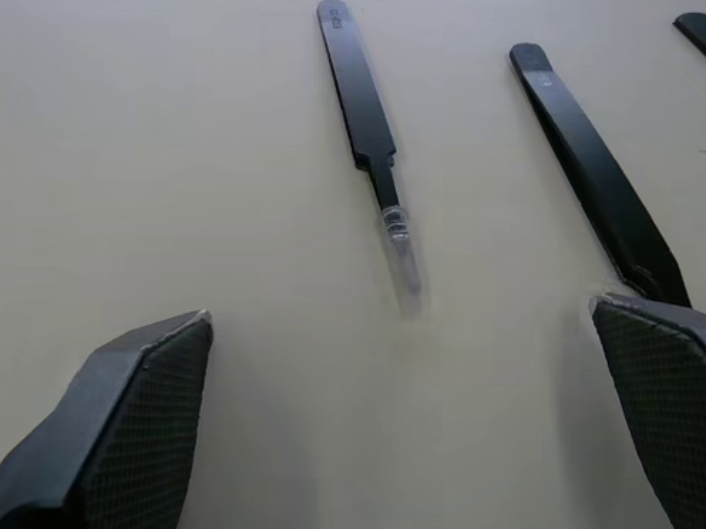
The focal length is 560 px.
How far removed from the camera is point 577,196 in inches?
5.15

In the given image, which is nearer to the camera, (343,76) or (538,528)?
(538,528)

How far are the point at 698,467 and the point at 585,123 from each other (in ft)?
0.314

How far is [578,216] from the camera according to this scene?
0.417 ft

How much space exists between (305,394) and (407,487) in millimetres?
23

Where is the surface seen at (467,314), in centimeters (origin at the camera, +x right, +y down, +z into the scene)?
(2.2, 1.0, 10.9)

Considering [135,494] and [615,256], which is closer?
[135,494]

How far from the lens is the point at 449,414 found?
97 millimetres

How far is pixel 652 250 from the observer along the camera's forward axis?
11.5cm

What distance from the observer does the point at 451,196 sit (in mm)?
128

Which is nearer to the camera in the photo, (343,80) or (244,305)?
(244,305)

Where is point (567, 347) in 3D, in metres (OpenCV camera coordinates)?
(0.040, 0.016, 0.106)

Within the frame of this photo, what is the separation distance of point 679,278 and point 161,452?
0.101 metres

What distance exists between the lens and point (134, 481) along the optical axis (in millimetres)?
66

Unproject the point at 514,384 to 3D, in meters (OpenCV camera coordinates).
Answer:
(0.029, 0.022, 0.101)

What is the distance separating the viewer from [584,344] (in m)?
0.106

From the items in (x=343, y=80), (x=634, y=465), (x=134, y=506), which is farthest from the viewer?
(x=343, y=80)

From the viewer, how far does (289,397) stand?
0.321 ft

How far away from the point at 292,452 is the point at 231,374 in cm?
1.8

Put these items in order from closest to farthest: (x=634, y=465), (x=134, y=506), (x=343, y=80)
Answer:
(x=134, y=506)
(x=634, y=465)
(x=343, y=80)

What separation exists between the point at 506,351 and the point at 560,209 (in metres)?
0.042

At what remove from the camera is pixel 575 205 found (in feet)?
0.424
